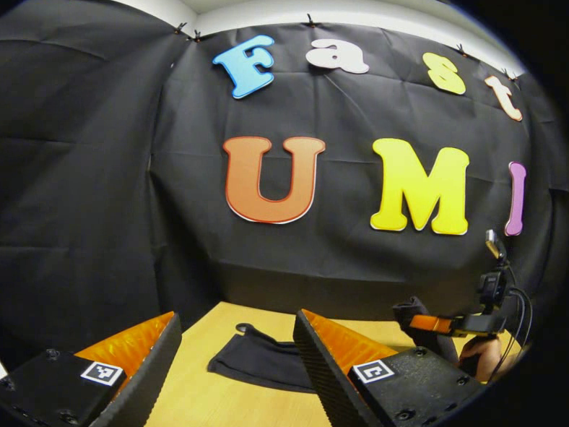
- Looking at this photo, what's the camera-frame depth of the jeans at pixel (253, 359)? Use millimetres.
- About 426 mm
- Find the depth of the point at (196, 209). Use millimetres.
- About 733 mm
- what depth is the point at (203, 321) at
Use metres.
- About 0.580 m
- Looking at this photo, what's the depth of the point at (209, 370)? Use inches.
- About 14.2 in
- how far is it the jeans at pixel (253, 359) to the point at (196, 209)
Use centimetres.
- About 55.5 cm
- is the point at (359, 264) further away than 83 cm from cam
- No
